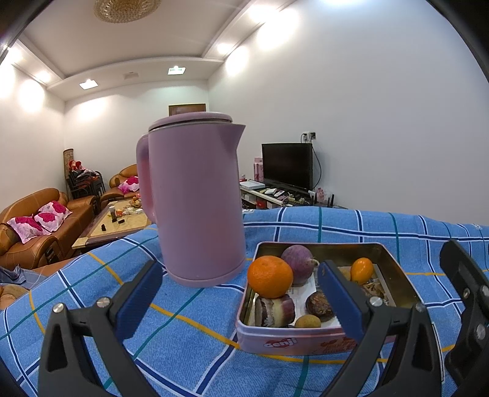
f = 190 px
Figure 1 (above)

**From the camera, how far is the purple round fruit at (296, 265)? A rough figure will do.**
about 22 cm

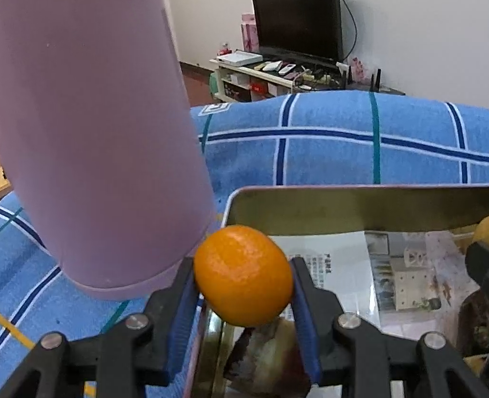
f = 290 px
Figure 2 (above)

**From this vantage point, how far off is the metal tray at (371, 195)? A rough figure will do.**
about 17 cm

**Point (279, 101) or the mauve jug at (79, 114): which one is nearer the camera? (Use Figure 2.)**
the mauve jug at (79, 114)

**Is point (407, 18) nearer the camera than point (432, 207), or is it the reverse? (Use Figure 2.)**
point (432, 207)

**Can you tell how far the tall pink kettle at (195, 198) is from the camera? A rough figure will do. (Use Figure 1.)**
about 22 cm

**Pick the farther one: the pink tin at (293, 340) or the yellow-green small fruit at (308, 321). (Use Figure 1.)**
the yellow-green small fruit

